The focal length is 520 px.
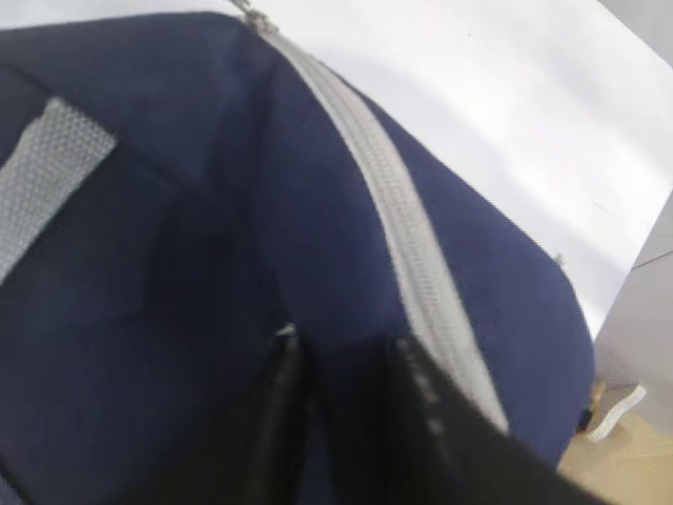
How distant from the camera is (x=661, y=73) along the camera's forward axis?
58.9 centimetres

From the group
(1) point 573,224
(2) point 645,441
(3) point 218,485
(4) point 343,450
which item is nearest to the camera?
(3) point 218,485

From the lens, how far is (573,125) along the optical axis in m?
0.499

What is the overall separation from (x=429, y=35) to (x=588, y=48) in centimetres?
19.9

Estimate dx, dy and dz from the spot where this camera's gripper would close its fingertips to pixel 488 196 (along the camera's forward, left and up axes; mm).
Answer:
(304, -122, 63)

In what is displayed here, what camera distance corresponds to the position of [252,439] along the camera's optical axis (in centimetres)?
7.6

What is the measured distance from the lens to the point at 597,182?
1.564 feet

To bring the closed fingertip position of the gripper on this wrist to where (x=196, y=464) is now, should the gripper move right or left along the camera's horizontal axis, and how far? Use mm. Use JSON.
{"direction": "left", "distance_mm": 21}

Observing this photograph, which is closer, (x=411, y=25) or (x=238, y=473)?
(x=238, y=473)

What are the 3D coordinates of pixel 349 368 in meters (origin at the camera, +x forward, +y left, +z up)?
(0.114, -0.003, -0.029)

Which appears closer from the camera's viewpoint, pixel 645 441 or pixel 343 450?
pixel 343 450

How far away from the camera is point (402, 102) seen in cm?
43.6

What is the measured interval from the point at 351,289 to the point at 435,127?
0.342 meters

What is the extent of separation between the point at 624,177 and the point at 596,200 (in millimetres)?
52

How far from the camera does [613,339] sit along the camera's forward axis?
42.37 inches

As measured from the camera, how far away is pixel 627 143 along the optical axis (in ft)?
1.689

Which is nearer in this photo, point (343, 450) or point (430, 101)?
point (343, 450)

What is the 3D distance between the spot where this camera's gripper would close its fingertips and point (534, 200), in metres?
0.365

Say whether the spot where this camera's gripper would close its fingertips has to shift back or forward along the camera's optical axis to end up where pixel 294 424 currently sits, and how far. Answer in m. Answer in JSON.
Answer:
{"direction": "back", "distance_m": 0.026}

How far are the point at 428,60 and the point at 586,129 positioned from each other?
0.559ft

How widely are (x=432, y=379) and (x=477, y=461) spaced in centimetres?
2.4

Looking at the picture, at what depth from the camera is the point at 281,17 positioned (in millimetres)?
431

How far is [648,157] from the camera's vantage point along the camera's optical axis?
0.517 m

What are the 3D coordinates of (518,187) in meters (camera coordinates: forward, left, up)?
(0.440, -0.154, 0.040)

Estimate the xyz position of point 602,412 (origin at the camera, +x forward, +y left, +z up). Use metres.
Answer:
(1.178, -0.598, -0.402)

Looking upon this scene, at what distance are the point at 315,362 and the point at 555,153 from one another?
424 mm

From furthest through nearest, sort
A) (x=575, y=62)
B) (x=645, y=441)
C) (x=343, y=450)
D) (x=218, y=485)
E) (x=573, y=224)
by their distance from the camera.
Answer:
1. (x=645, y=441)
2. (x=575, y=62)
3. (x=573, y=224)
4. (x=343, y=450)
5. (x=218, y=485)
